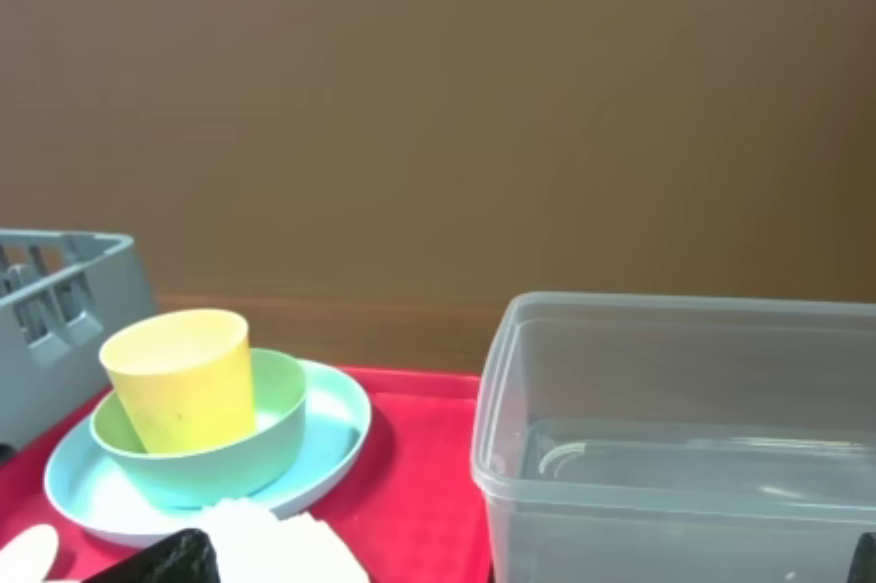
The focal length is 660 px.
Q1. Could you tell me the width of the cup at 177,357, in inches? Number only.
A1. 2.7

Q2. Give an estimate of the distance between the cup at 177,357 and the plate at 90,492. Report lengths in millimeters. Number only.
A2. 95

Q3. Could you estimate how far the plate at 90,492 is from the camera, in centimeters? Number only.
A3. 36.6

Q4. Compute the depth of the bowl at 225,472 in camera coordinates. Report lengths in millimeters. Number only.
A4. 344

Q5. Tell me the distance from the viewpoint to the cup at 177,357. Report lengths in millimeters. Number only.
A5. 356

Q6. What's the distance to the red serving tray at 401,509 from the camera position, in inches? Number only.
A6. 14.7

